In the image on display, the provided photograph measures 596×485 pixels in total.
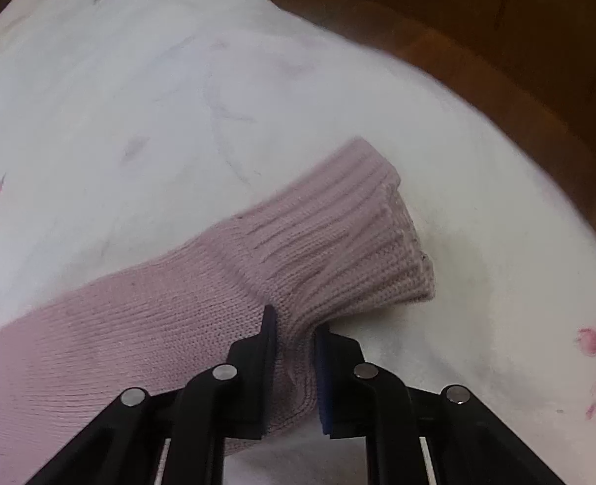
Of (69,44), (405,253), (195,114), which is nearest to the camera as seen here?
(405,253)

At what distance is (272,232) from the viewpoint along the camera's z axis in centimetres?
12.7

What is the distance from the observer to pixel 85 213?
0.143m

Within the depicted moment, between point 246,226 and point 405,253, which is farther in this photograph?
point 246,226

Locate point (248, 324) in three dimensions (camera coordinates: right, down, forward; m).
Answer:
(-0.020, 0.033, 0.117)

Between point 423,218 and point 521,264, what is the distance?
53 mm

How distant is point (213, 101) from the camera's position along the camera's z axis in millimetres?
156

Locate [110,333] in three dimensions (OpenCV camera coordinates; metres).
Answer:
(-0.090, 0.044, 0.121)

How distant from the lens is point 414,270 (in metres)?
0.107

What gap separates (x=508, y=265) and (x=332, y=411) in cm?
9.9

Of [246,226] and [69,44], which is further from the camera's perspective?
[69,44]

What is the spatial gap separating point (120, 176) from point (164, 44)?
12.4 centimetres

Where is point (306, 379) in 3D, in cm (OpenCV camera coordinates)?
(0.3, 5.4, 11.1)

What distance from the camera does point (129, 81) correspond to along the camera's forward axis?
0.173 meters

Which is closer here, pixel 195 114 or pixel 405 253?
pixel 405 253

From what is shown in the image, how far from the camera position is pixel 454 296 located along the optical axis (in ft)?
0.371

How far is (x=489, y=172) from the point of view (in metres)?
0.122

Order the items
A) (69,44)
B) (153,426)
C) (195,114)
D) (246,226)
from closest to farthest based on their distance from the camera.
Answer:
(153,426), (246,226), (195,114), (69,44)

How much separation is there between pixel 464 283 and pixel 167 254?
135mm

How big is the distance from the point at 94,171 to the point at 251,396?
160 mm

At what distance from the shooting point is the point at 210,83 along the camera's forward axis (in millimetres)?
160

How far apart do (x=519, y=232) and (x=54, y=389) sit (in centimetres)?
25.1

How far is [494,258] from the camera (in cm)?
11.3
